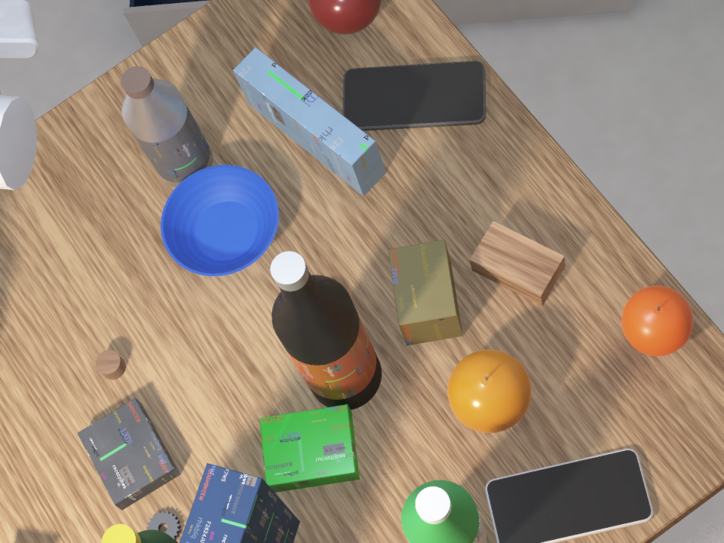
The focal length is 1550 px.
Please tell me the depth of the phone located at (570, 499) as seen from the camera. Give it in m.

1.50

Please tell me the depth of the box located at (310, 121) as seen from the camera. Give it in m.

1.61

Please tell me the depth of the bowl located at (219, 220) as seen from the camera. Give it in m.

1.67

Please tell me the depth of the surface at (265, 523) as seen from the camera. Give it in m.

1.42

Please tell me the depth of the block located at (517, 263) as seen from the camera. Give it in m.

1.57

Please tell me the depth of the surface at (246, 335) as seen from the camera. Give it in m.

1.62

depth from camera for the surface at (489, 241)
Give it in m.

1.58

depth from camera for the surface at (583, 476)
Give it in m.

1.50

